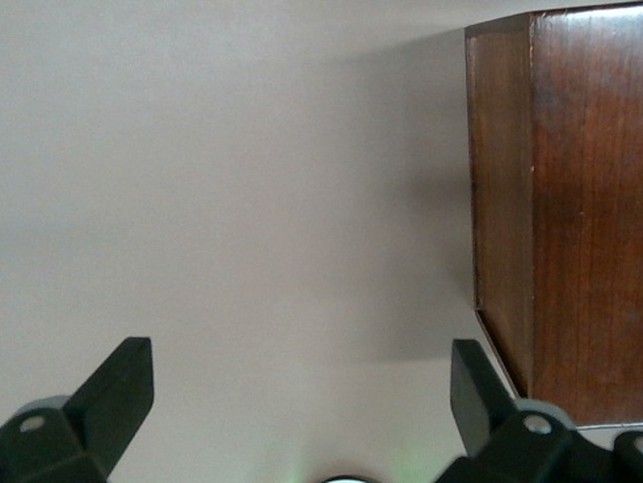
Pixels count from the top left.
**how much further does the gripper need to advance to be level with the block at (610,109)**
21.4 cm

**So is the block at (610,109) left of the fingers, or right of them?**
right

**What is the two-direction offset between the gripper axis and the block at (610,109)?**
21.2 cm right, 9.1 cm up

